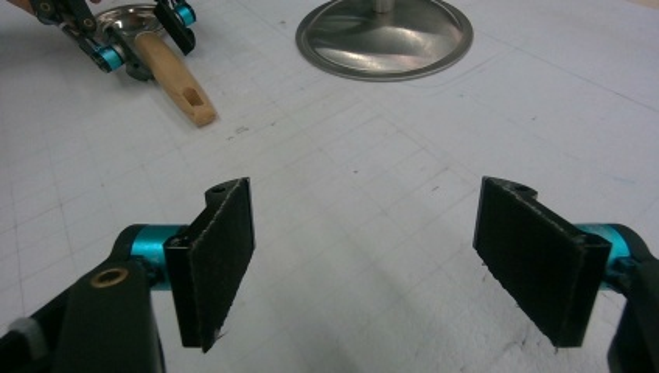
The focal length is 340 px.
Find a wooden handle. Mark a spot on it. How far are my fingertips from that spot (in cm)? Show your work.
Where the fingertips would meet: pixel (355, 205), depth ≈ 11.2 cm
Wooden handle: pixel (174, 78), depth ≈ 23.9 cm
Forward = object depth - fingertip depth = 23.9 - 11.2 = 12.7 cm
Right of the fingertips ≈ -11.8 cm
Down from the fingertips ≈ -8.3 cm
Total distance = √(forward² + right² + down²) = √(12.7² + (-11.8)² + (-8.3)²) = 19.2 cm
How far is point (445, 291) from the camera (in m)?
0.147
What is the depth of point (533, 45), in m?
0.260
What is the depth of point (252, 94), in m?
0.247
